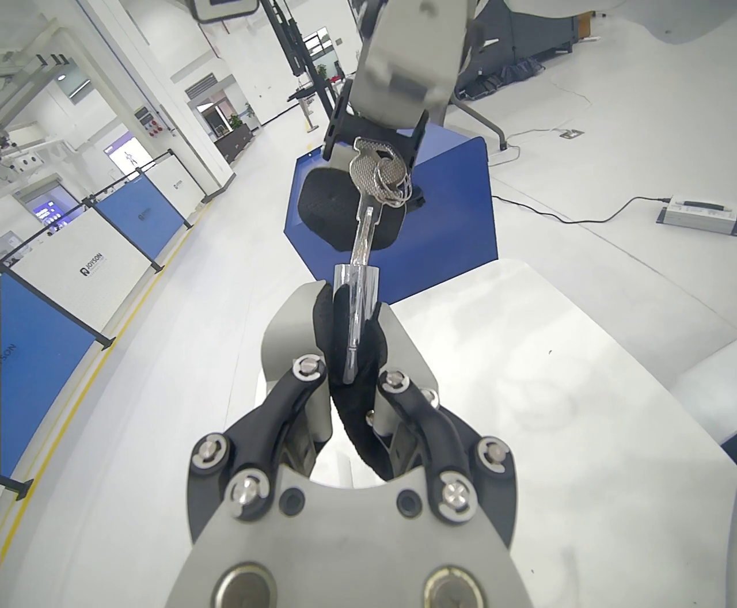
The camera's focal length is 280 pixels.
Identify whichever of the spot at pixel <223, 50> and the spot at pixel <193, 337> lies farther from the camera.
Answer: the spot at pixel <223, 50>
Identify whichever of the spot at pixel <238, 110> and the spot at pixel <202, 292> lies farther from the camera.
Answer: the spot at pixel <238, 110>
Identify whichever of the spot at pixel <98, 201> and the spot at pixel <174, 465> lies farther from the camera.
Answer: the spot at pixel <98, 201>
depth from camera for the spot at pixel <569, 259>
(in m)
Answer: 1.20 meters
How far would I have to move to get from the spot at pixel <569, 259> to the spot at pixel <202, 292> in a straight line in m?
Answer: 2.84 meters
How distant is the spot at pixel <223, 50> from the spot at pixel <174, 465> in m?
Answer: 7.69 meters
